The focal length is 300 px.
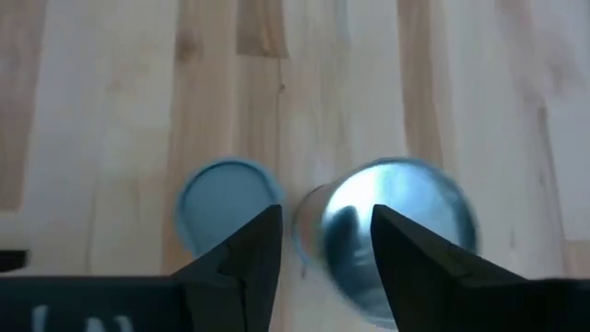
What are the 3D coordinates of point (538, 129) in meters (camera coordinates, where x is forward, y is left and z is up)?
(0.252, -0.205, 0.033)

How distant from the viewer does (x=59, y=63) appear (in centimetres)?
20.5

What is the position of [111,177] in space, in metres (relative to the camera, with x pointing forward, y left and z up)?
(0.198, 0.125, -0.006)

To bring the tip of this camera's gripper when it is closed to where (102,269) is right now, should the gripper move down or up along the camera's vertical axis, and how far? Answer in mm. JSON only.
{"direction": "down", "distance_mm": 46}

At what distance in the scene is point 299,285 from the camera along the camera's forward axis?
205 mm

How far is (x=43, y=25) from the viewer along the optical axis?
20.7cm

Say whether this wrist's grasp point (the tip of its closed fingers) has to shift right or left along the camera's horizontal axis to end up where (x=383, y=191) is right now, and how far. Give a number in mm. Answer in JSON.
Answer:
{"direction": "right", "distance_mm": 25}

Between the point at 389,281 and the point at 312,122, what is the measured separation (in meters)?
0.15

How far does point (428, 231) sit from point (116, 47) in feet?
0.77

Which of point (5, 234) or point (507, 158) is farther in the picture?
point (507, 158)

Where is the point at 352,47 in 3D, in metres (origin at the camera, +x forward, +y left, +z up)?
(0.239, -0.044, 0.097)

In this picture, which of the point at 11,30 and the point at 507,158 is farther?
the point at 507,158

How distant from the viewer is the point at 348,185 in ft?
0.40

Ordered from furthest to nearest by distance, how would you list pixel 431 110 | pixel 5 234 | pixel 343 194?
pixel 431 110 → pixel 5 234 → pixel 343 194

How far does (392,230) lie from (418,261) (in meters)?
0.01

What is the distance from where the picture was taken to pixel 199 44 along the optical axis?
221 mm

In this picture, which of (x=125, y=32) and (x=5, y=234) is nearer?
(x=5, y=234)

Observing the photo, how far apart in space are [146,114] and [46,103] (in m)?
0.06

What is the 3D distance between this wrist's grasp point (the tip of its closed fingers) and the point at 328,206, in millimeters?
14

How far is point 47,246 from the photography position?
0.19m

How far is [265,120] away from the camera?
220 millimetres

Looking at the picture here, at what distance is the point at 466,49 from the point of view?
25.4cm

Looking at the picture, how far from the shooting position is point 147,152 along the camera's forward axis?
204 mm

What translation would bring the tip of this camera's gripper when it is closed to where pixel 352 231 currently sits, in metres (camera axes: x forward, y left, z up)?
(0.012, -0.012, -0.007)

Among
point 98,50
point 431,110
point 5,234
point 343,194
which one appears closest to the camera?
point 343,194

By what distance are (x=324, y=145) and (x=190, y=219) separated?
10.7 cm

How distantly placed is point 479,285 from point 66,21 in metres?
0.28
